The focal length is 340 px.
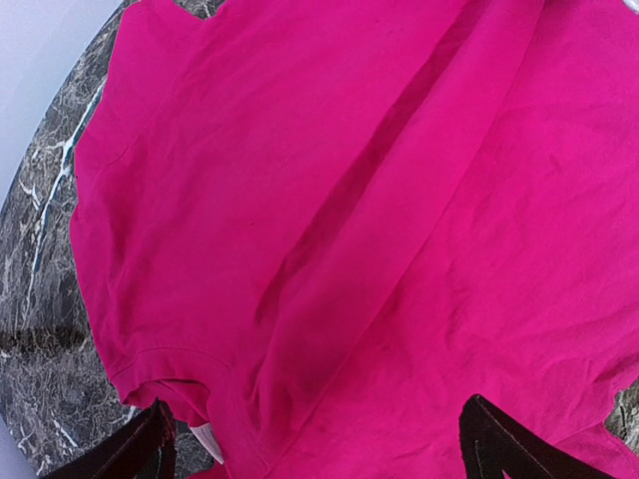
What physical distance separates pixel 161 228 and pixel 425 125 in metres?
0.17

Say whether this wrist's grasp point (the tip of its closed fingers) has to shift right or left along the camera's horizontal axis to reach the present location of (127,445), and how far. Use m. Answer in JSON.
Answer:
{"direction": "left", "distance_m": 0.048}

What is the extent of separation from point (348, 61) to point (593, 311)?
205 millimetres

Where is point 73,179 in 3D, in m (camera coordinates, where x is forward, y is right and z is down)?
(0.250, -0.211, -0.055)

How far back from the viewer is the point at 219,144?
0.21 meters

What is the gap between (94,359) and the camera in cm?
22.5

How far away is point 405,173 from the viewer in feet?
0.49

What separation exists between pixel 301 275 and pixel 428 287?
68mm

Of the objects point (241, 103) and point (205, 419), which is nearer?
point (205, 419)

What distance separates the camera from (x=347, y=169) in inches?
7.24

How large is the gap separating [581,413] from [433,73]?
21.4 centimetres

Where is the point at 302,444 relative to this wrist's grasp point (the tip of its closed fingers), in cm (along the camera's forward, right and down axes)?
(8.1, -0.8, 6.3)

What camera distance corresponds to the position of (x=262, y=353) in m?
0.17

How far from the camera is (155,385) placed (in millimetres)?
193

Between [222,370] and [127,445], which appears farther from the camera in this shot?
[222,370]

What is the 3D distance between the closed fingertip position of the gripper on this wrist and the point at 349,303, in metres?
0.07

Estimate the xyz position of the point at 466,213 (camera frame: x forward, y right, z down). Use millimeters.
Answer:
(166, 81, -15)

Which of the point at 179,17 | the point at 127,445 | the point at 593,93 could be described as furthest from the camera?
the point at 179,17

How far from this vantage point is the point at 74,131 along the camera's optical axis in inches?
10.18

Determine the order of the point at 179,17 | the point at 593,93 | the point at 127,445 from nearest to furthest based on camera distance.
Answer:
the point at 127,445 → the point at 593,93 → the point at 179,17

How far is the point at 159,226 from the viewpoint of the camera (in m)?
0.21

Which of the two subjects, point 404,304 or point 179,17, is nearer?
point 404,304

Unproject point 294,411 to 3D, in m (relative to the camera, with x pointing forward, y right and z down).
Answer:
(0.154, -0.008, 0.084)

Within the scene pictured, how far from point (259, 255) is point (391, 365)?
0.308 ft

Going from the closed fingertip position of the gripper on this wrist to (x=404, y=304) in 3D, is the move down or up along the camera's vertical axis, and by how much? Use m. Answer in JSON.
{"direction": "up", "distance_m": 0.021}

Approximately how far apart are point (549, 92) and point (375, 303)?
0.16 metres

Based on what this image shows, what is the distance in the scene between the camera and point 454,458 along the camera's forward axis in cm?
14.8
